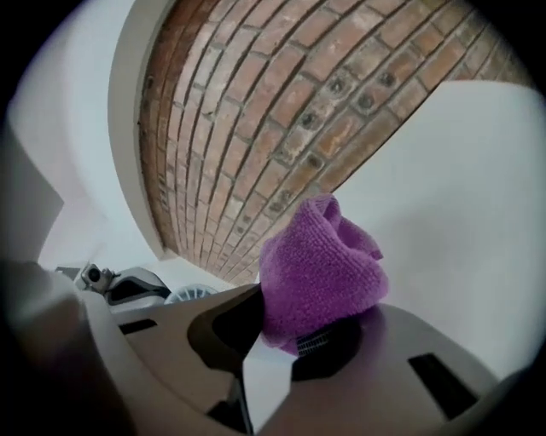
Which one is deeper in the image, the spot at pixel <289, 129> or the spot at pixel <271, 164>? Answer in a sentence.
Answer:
The spot at pixel <271, 164> sits farther back.
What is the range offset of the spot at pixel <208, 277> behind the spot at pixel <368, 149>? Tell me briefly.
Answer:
About 83.4 cm.
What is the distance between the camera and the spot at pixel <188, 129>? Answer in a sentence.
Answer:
The depth is 28.3 cm.
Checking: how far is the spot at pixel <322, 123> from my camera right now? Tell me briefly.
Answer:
Depth: 22.1 cm.
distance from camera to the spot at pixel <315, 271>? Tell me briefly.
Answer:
Close to 6.9 cm.
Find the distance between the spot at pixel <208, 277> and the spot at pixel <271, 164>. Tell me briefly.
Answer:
117.9 cm or so.
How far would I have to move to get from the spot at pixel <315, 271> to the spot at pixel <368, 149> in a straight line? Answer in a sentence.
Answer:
My estimate is 30.2 cm.
